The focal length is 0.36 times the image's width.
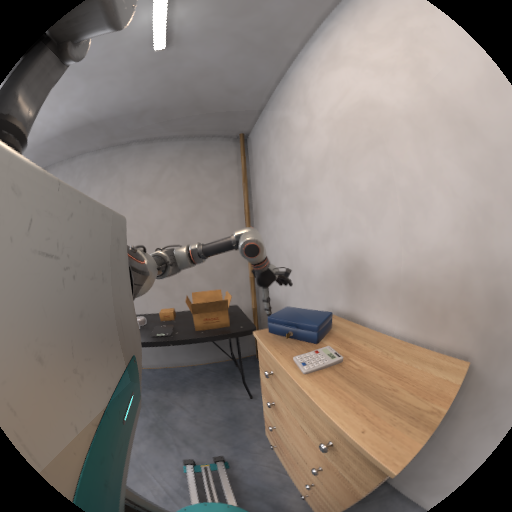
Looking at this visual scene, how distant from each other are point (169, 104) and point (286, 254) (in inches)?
70.92

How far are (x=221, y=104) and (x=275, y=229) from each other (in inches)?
54.20

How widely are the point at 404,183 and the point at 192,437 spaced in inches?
75.75

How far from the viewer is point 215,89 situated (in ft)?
3.779

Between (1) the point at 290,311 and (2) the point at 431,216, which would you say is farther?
(1) the point at 290,311

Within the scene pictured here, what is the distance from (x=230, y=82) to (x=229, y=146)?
3.138 ft

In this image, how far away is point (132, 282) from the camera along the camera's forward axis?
213 millimetres

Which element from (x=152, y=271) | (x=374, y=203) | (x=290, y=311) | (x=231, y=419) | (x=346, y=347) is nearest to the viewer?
(x=152, y=271)

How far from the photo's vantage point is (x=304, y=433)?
0.397 m

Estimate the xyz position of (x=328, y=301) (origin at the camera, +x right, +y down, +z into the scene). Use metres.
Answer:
(0.411, 0.258, 0.974)

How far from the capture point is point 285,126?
118.8cm

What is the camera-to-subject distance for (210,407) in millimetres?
1210

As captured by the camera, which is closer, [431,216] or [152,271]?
[152,271]

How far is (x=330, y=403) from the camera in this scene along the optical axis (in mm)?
326

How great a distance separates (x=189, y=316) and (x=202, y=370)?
779 mm

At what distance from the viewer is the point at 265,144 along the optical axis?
158.6 cm

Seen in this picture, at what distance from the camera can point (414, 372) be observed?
1.050ft

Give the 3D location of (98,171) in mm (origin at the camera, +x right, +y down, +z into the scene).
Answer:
(-1920, -1030, 1513)

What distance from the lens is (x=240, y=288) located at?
6.872 feet

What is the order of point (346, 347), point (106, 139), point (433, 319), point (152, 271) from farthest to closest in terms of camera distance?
1. point (106, 139)
2. point (346, 347)
3. point (433, 319)
4. point (152, 271)

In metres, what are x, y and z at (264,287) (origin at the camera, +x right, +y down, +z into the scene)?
(0.029, 0.106, 0.616)

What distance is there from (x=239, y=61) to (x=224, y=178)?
1.328m

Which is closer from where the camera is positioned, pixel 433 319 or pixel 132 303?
pixel 132 303
